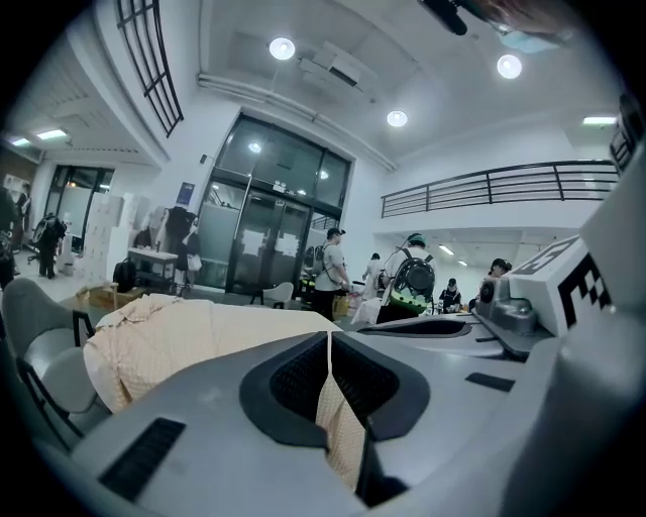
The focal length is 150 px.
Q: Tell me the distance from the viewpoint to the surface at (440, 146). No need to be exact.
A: roughly 299 centimeters
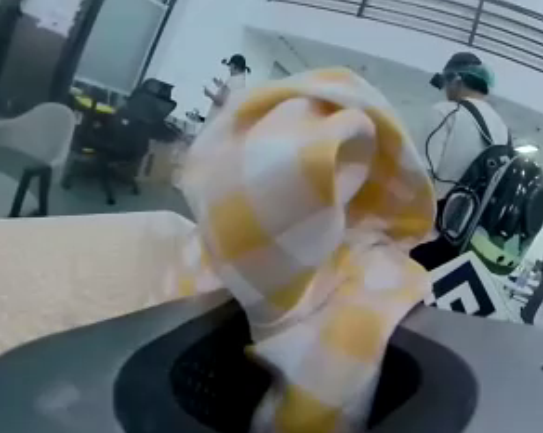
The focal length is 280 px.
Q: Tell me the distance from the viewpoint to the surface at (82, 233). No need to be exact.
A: roughly 51 centimeters
